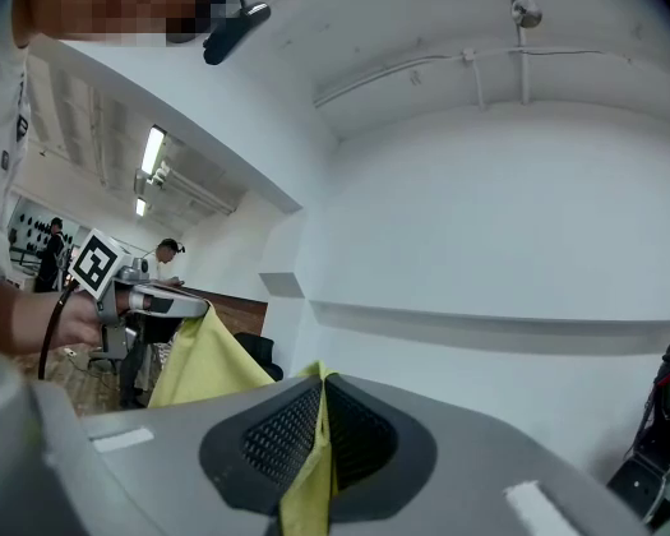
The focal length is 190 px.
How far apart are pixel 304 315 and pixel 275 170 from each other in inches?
39.21

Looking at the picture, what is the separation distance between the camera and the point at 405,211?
1.101 metres

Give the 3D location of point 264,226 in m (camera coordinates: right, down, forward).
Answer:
(-0.789, -0.476, 2.083)

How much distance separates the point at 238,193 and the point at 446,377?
11.738 feet

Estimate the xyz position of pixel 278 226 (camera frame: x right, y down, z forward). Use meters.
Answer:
(-0.445, -0.334, 1.486)

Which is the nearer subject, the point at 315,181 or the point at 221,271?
the point at 315,181

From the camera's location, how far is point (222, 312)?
2244mm

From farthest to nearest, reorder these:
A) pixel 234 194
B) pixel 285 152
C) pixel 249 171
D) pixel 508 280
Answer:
pixel 234 194 > pixel 285 152 > pixel 249 171 > pixel 508 280

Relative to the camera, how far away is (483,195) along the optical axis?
2.836 feet

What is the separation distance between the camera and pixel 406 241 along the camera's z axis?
1.030m

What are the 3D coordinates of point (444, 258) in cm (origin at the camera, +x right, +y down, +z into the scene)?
(54.1, -5.3, 88.1)

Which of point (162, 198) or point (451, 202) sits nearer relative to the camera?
point (451, 202)

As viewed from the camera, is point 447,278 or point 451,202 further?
point 451,202

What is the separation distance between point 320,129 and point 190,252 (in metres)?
4.004

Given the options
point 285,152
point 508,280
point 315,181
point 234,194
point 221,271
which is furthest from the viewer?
point 234,194

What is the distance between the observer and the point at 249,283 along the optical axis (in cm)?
185.6

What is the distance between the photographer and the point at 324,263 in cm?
130.8

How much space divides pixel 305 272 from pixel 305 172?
0.793 m

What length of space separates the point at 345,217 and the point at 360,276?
18.88 inches

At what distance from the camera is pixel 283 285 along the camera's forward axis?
131.2 cm

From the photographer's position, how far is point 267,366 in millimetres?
1116

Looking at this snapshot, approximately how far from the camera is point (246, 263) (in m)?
2.033

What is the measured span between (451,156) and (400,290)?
938 millimetres
